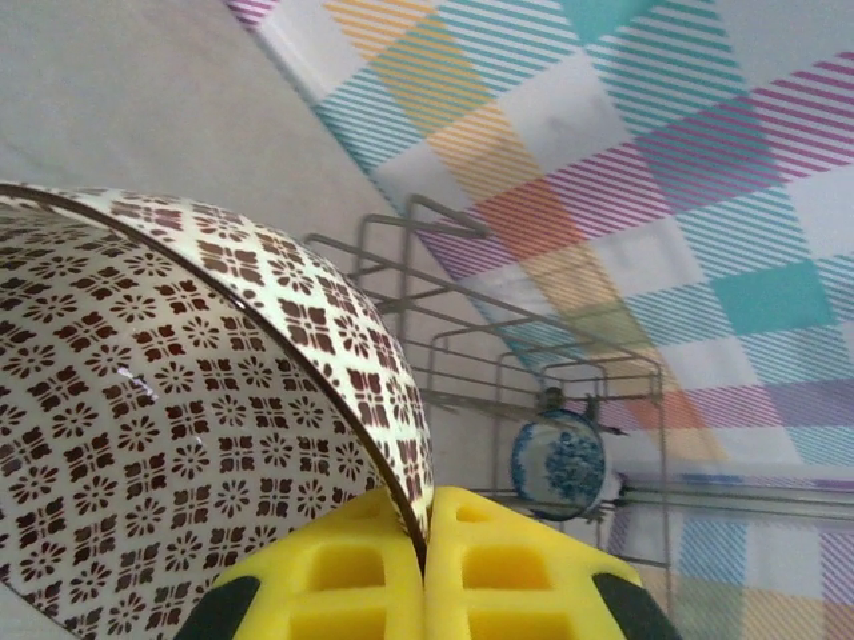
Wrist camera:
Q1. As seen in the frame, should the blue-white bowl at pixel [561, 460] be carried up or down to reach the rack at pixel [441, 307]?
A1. Up

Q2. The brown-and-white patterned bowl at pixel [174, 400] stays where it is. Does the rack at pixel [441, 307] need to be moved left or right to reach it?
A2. Left

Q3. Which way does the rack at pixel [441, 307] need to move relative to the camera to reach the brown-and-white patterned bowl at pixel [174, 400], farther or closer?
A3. Closer

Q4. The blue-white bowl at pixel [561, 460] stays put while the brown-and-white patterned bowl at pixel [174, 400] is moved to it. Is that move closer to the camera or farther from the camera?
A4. Farther

